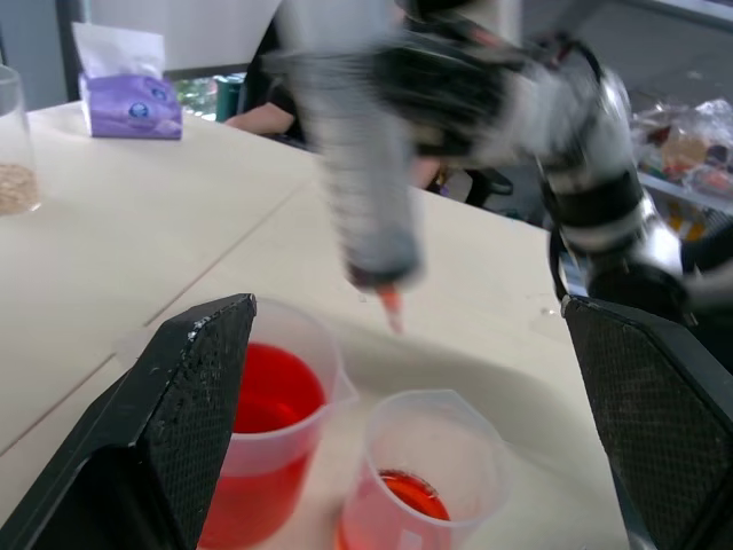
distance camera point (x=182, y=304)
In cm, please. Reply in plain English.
Point (x=182, y=304) lies at roughly 38.3 centimeters from the camera.

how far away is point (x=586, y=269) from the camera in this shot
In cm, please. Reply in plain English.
Measured from the camera, point (x=586, y=269) is 33.7 centimeters away.

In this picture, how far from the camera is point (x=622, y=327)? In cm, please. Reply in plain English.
In this image, the depth of point (x=622, y=327) is roughly 7.9 centimeters.

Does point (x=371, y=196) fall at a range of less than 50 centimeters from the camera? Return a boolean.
True

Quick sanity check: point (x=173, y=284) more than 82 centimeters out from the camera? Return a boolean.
False

